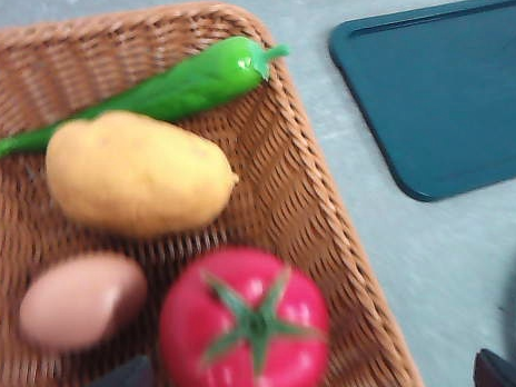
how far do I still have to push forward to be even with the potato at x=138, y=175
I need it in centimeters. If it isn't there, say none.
14.4
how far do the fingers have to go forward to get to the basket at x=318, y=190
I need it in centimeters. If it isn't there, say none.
15.9
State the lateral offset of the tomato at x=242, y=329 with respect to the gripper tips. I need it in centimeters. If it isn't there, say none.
left: 3.2
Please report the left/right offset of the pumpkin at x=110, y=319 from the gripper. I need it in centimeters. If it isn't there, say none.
none
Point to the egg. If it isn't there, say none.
x=82, y=298
